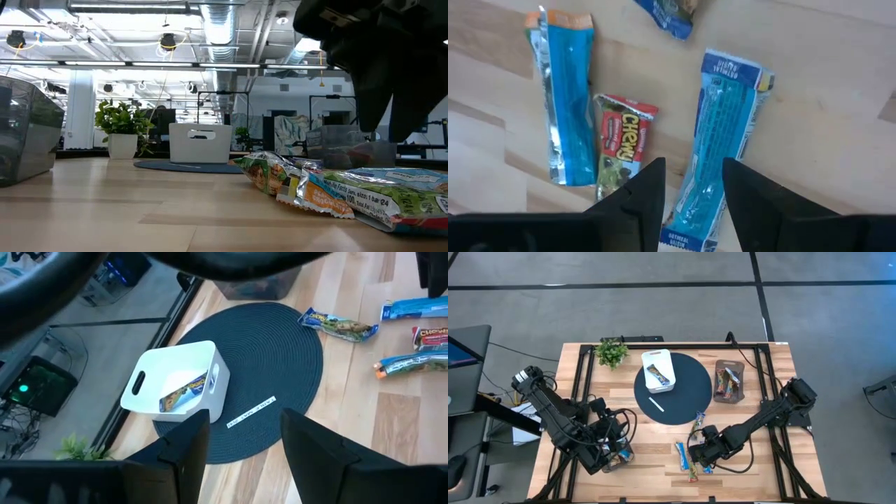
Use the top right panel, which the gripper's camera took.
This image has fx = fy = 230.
**Is it the case that the blue-and-white bar located at (721,140) is closer to the camera than the spot at (469,16)?**
Yes

**Is it the case that the spot at (475,55) is closer to the camera than the spot at (712,146)?**
No

**Is it the case that the spot at (495,53) is closer to the camera than the spot at (758,44)?**
No

**what depth is the spot at (727,214) at**
Approximately 167 millimetres

